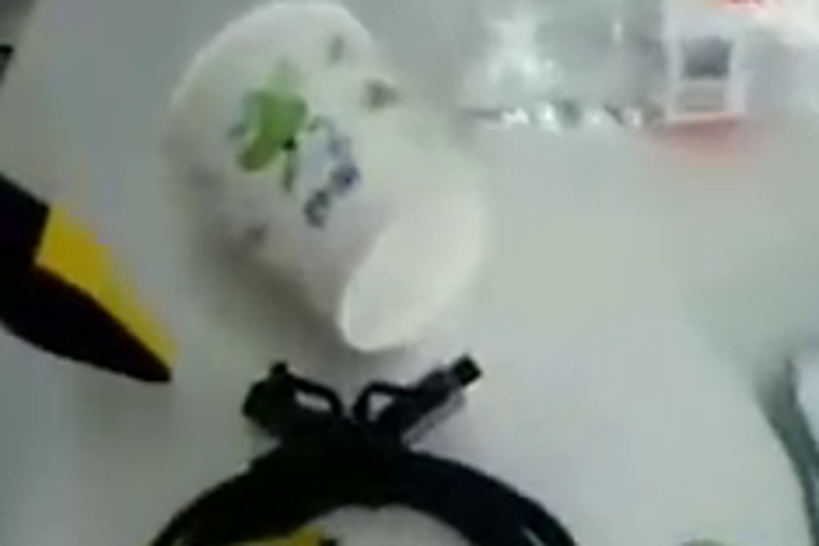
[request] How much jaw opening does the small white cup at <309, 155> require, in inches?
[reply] 2.2 in
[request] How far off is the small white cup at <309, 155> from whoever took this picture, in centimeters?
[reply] 16.5 cm
